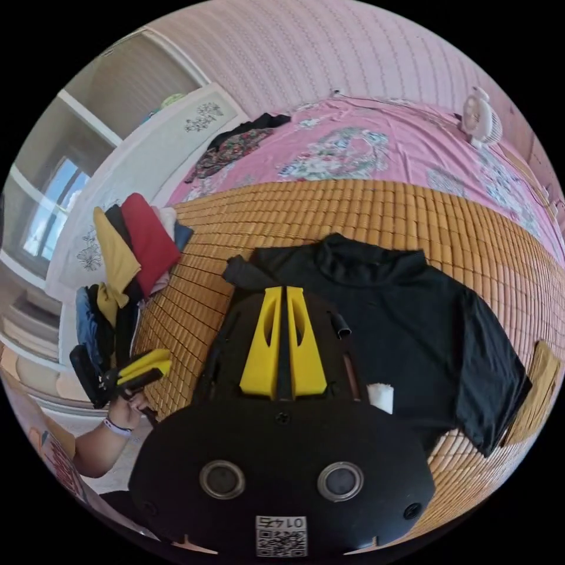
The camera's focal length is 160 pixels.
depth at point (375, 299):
22.9 cm
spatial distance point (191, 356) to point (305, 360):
36.8 cm
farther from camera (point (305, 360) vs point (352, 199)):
Point (352, 199)
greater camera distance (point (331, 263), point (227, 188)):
Point (227, 188)
